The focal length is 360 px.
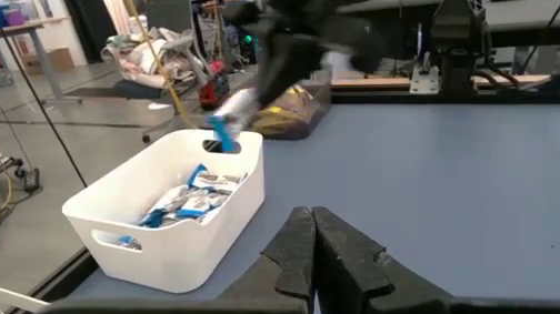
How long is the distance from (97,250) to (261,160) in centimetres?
19.4

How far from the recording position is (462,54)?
25.19 inches

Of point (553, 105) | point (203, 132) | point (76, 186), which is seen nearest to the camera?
point (203, 132)

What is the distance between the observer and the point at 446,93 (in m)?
0.66

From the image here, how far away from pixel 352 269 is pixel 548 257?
338 millimetres

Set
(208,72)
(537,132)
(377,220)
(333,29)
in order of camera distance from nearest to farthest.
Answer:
(333,29) < (377,220) < (537,132) < (208,72)

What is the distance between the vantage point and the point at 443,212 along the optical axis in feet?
1.27

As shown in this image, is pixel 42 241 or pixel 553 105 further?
pixel 42 241

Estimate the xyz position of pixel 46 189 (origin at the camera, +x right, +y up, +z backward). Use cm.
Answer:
(-158.4, -21.9, -240.8)

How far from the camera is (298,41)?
1.093 feet

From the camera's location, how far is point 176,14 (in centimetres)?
265.5

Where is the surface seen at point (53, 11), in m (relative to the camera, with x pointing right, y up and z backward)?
(-3.101, 1.995, -4.938)

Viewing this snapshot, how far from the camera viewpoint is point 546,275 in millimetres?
295

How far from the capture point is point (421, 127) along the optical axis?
0.58 metres

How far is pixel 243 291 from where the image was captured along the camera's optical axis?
5.9cm

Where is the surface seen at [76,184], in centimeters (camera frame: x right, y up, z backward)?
(-137.3, -18.8, -240.0)

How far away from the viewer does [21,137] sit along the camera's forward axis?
3433 millimetres

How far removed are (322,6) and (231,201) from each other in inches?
8.09

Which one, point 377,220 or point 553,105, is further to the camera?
point 553,105

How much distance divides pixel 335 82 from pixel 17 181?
264.0 cm

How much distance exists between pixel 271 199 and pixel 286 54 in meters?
0.19

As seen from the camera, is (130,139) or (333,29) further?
(130,139)

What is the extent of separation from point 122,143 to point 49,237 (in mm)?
1186
